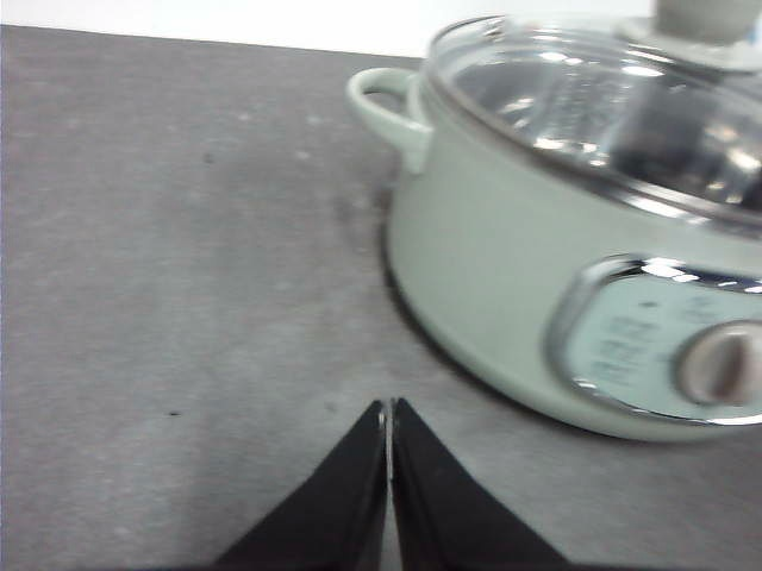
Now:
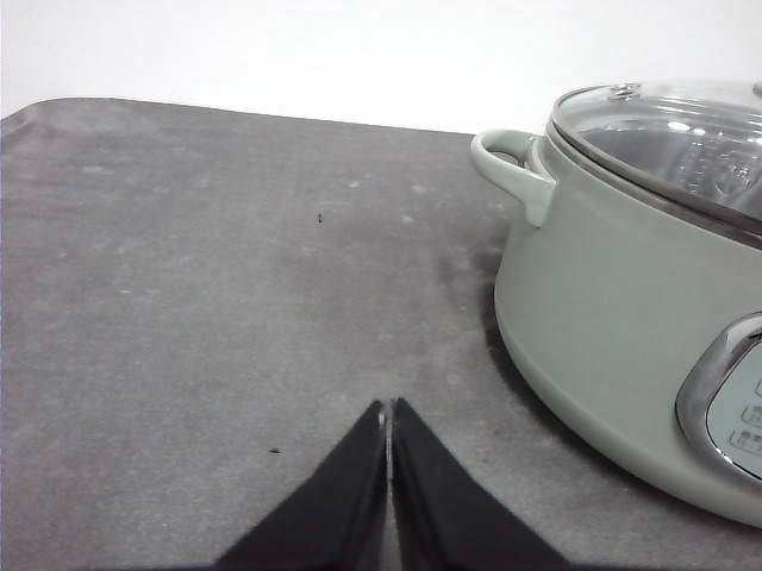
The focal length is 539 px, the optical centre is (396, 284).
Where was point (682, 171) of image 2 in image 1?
[560, 102]
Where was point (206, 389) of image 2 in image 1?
[96, 357]
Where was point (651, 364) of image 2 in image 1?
[520, 305]
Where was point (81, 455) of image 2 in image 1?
out of view
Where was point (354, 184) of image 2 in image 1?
[244, 117]
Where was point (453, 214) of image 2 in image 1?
[350, 148]
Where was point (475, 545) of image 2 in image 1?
on the gripper
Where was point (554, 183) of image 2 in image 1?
[430, 131]
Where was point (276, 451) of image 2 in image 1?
[176, 413]
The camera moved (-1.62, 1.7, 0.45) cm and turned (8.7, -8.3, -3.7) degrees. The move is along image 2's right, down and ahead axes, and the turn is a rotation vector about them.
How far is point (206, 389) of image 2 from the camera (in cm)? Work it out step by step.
Same point in image 1: (96, 357)
Lens distortion: small
With the camera's turn undone = (96, 357) rotated by (-8.7, 8.3, 3.7) degrees = (178, 418)
Shift in y = 418 - 389 = 29 px
Pixels from centre = 418 - 284 = 134 px
Depth = (focal length * move down - pixels from centre * move ahead) / shift = (539 * 1.7 - 134 * 0.45) / 29 = (916.3 - 60.3) / 29 = 856 / 29 = 29.5 cm
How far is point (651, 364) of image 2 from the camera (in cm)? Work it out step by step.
Same point in image 1: (520, 305)
Lens distortion: small
With the camera's turn undone = (520, 305) rotated by (-8.7, 8.3, 3.7) degrees = (605, 402)
Shift in x = 605 - 651 = -46 px
Pixels from centre = 605 - 396 = 209 px
Depth = (focal length * move right - pixels from centre * move ahead) / shift = (539 * (-1.62) - 209 * 0.45) / (-46) = (-873.18 - 94.05) / (-46) = -967.23 / (-46) = 21.0 cm
